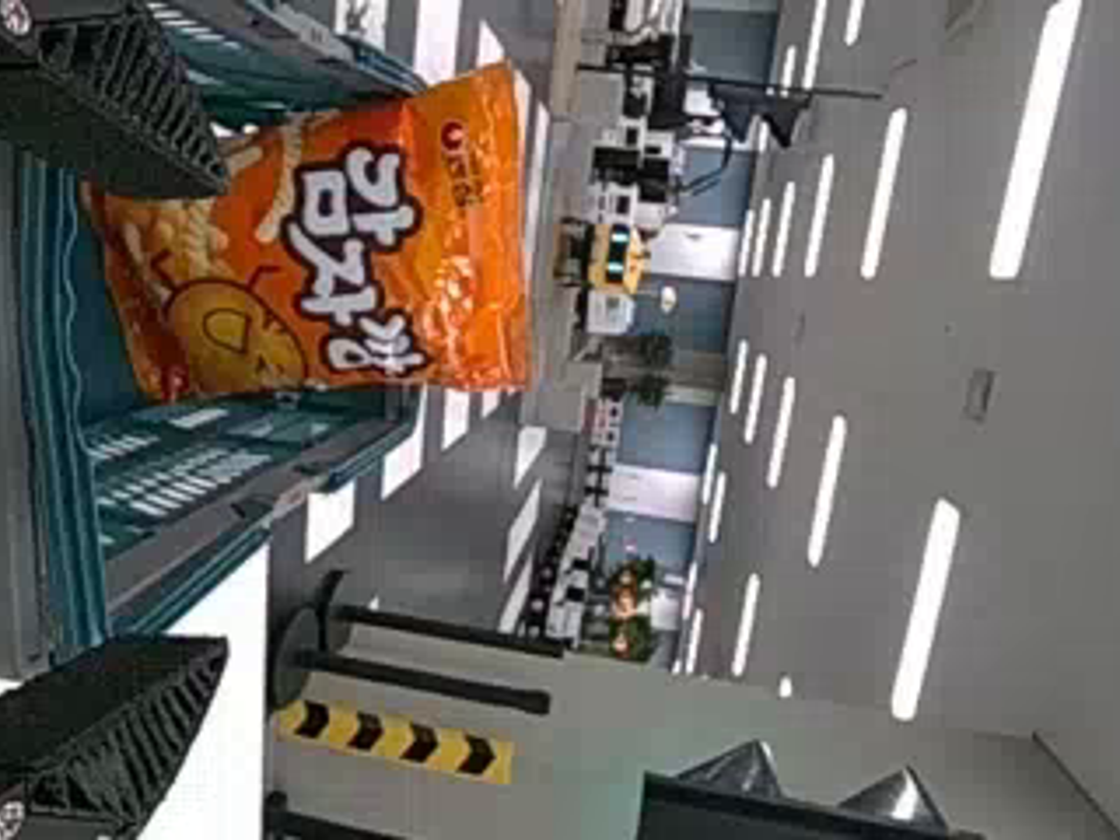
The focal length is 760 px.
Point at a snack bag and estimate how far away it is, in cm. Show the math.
Position in the image: (327, 278)
Edges: (108, 244), (521, 226)
Span in the image = sqrt((521 - 108)**2 + (244 - 226)**2) = 413 px
Real span ~ 21.1 cm
Depth = focal length * real span / span in the image = 760 * 21.1 / 413 = 38.8 cm
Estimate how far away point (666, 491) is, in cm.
1265.2
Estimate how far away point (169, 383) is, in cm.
43.8
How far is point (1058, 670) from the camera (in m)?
2.762
